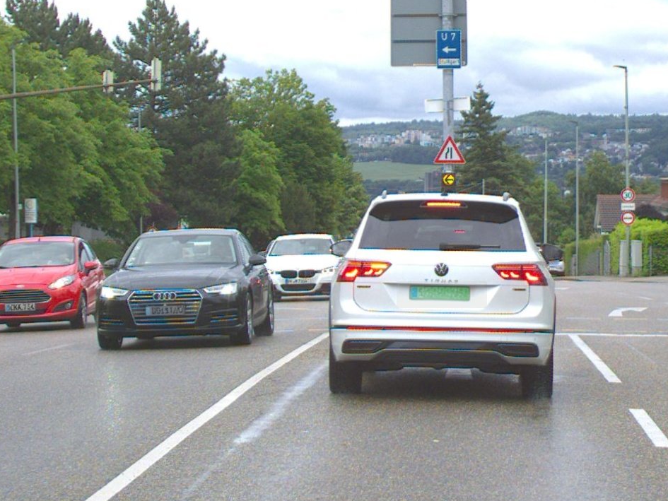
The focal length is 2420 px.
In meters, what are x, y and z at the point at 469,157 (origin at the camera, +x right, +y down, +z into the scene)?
(3.51, -2.41, 62.96)

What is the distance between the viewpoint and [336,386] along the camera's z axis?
21023mm

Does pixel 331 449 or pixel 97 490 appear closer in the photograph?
pixel 97 490

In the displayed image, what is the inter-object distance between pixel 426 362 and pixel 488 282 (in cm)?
78

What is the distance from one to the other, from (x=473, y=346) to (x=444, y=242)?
832mm

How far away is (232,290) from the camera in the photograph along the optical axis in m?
28.6

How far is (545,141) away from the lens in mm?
62964

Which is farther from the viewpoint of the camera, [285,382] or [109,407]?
[285,382]

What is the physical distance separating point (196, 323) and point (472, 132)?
3456cm

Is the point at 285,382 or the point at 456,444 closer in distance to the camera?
the point at 456,444

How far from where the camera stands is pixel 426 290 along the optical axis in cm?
1870

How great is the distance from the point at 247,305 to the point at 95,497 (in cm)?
1564

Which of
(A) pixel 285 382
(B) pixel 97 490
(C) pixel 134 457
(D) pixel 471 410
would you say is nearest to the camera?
(B) pixel 97 490

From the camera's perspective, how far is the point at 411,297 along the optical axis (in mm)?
18698

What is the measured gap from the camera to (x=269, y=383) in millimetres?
21105

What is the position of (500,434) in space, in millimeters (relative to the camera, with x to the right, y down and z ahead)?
(1139, 1252, 16521)

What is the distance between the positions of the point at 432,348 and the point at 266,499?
583 cm

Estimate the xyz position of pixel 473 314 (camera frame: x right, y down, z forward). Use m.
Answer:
(1.07, 0.49, 18.67)

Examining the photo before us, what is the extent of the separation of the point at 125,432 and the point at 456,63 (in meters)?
46.3

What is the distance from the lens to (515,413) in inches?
717

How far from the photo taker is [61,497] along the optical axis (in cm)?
1311

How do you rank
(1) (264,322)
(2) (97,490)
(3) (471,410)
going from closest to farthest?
(2) (97,490) → (3) (471,410) → (1) (264,322)

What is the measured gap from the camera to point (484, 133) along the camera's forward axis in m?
62.8
